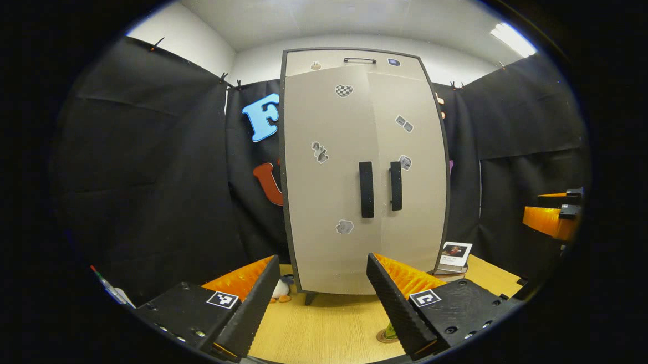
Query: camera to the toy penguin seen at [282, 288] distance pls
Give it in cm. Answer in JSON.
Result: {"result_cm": 62.2}
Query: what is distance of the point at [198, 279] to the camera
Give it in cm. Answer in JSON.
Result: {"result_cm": 61.5}
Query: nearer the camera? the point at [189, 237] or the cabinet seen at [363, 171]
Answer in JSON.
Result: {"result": "cabinet seen at [363, 171]"}
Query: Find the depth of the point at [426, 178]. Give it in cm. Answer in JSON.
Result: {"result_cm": 45.6}
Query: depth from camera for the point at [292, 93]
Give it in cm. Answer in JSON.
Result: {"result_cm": 45.5}
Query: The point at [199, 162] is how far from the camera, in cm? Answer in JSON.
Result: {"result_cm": 75.9}
